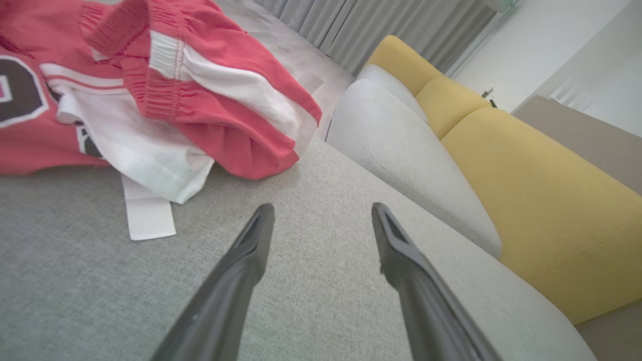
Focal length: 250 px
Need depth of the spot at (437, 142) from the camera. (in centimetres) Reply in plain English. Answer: Seen from the camera, the spot at (437, 142) lies at a depth of 117.9 cm.
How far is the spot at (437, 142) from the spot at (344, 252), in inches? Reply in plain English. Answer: The straight-line distance between the spot at (437, 142) and the spot at (344, 252) is 44.4 in.
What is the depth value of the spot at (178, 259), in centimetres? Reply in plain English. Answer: The spot at (178, 259) has a depth from the camera of 15.3 cm.
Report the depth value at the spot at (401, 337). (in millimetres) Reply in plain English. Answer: From the viewpoint of this photo, the spot at (401, 337) is 204 mm away.
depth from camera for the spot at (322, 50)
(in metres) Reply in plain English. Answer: The spot at (322, 50) lies at roughly 3.296 m from the camera.
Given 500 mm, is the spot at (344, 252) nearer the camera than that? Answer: Yes.
